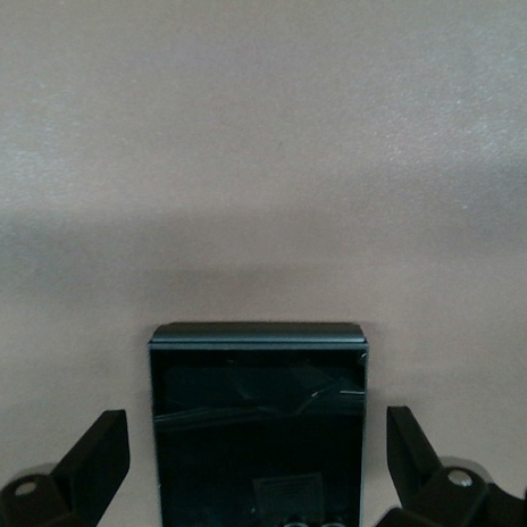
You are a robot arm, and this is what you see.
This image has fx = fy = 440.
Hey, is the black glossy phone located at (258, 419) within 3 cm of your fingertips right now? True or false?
true
